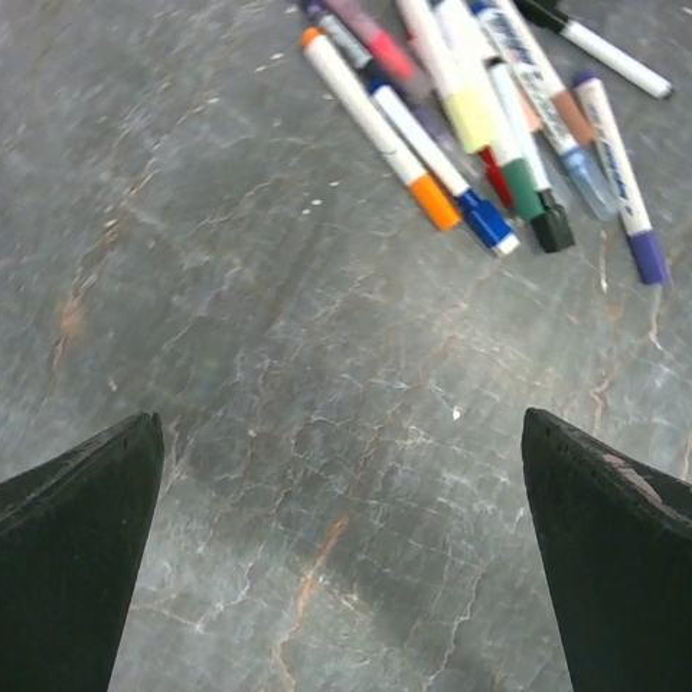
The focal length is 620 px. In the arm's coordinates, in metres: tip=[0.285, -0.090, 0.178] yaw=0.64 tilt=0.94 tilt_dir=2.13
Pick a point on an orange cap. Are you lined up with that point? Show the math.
Orange cap: pixel (424, 188)
Where the gripper would land if lowered straight down: (304, 401)
Error right in the image ≈ 0.061 m
Error up in the image ≈ 0.108 m
Image right, in the arm's axes = (cos(yaw), sin(yaw)) = (cos(0.64), sin(0.64)) = (0.802, 0.597)
Image up, in the arm's axes = (-sin(yaw), cos(yaw)) = (-0.597, 0.802)
Move = error right × image right + error up × image up = 0.061 × (0.802, 0.597) + 0.108 × (-0.597, 0.802) = (-0.016, 0.123) m
New position = tip + move = (0.285, -0.090) + (-0.016, 0.123) = (0.269, 0.033) m
Distance to move = √((-0.016)² + 0.123²) = 0.124 m
Lined up (within 0.02 m)? 0.124 ≥ 0.02, so no
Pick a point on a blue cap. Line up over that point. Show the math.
Blue cap: pixel (645, 244)
Where the gripper would land if lowered straight down: (304, 401)
Error right in the image ≈ 0.186 m
Error up in the image ≈ 0.084 m
Image right, in the arm's axes = (cos(yaw), sin(yaw)) = (cos(0.64), sin(0.64)) = (0.802, 0.597)
Image up, in the arm's axes = (-sin(yaw), cos(yaw)) = (-0.597, 0.802)
Move = error right × image right + error up × image up = 0.186 × (0.802, 0.597) + 0.084 × (-0.597, 0.802) = (0.099, 0.178) m
New position = tip + move = (0.285, -0.090) + (0.099, 0.178) = (0.384, 0.088) m
Distance to move = √(0.099² + 0.178²) = 0.204 m
Lined up before moving (within 0.02 m)? 0.204 ≥ 0.02, so no
